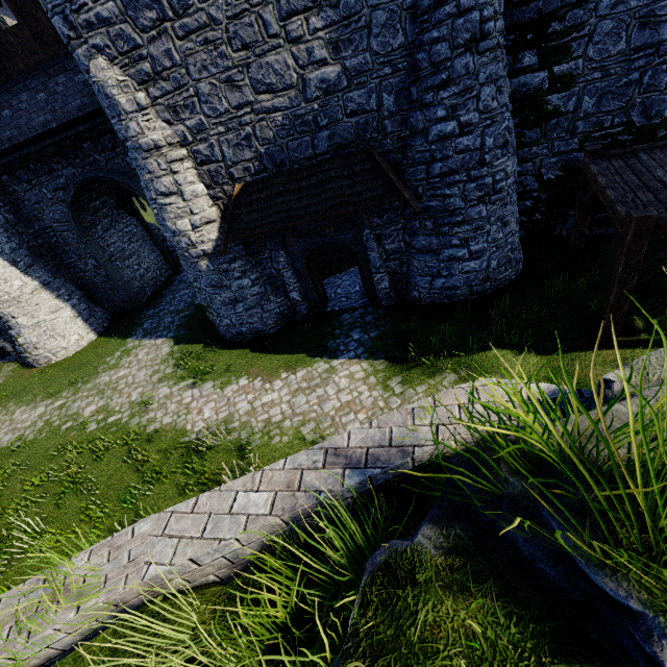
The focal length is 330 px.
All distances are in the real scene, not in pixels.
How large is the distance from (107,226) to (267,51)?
14.2m

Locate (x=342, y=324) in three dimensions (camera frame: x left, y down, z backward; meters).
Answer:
(-0.33, -0.33, -12.29)

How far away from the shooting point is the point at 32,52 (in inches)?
431

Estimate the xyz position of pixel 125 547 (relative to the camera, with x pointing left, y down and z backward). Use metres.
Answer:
(1.71, 1.76, -2.75)

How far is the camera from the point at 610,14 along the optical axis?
798 cm

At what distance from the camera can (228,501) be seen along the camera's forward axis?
279cm

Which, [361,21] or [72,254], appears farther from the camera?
[72,254]

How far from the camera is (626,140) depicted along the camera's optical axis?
371 inches

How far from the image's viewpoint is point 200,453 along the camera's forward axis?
9680mm

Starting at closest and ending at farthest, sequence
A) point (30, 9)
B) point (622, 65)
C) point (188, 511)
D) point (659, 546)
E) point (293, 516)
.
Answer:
point (659, 546) → point (293, 516) → point (188, 511) → point (622, 65) → point (30, 9)

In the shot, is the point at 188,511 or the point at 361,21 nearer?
the point at 188,511

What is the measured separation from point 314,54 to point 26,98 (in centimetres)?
1158

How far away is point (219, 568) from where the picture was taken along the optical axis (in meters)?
2.74

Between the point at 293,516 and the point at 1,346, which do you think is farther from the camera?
the point at 1,346

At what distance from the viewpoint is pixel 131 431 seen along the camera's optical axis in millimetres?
10891

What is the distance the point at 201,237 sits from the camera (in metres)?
11.1

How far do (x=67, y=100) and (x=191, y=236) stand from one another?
7.12m

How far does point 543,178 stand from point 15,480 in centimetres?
1995

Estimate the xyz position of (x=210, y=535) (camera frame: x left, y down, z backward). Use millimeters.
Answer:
(970, 1584, -2619)

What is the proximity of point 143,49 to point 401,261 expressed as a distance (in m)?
9.03

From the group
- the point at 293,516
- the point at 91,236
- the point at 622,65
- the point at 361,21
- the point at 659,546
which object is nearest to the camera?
the point at 659,546

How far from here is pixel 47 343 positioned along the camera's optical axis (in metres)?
16.3

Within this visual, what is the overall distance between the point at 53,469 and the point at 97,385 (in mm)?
3949
